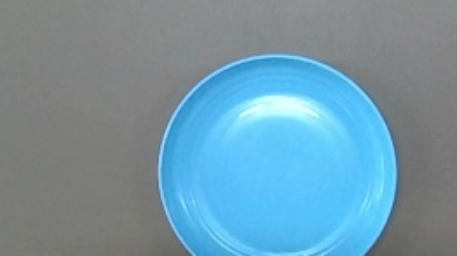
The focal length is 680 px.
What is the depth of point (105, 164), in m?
0.59
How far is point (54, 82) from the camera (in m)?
0.58
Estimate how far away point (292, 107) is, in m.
0.57
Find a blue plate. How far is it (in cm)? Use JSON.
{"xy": [279, 162], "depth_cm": 57.5}
